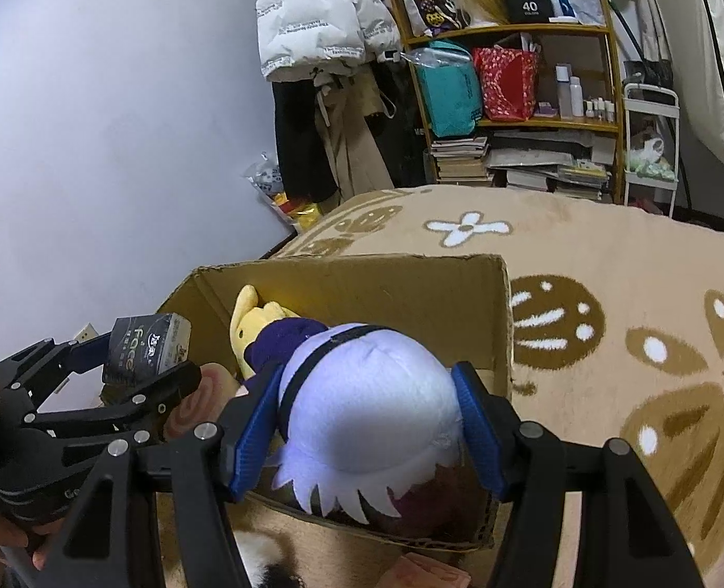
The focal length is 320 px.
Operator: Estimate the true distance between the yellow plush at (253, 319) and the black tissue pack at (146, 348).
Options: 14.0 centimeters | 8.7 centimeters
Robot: 8.7 centimeters
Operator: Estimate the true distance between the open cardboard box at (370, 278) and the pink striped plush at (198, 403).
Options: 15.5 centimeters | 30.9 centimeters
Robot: 15.5 centimeters
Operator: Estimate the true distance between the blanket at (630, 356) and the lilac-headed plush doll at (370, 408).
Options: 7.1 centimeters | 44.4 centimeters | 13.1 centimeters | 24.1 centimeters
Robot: 24.1 centimeters
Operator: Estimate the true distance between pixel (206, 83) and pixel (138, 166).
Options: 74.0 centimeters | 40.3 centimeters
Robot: 40.3 centimeters
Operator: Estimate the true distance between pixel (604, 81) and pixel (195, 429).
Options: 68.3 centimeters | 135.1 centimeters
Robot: 135.1 centimeters
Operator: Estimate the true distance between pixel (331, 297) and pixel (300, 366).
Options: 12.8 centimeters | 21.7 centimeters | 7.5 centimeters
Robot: 12.8 centimeters
